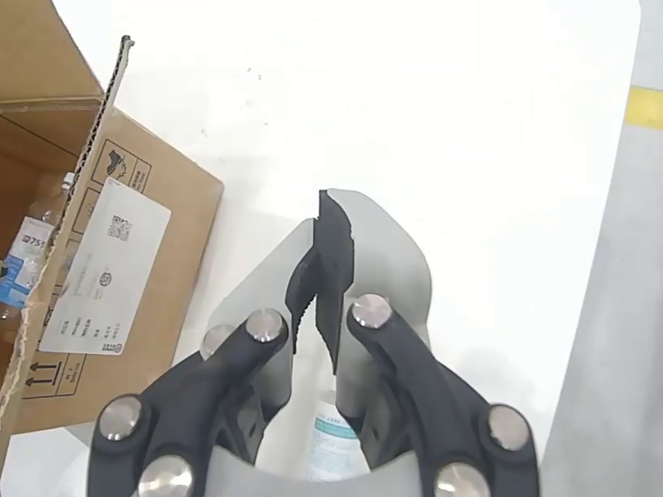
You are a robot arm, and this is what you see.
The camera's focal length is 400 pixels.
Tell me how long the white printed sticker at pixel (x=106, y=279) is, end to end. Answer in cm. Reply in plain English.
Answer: It's about 13 cm long.
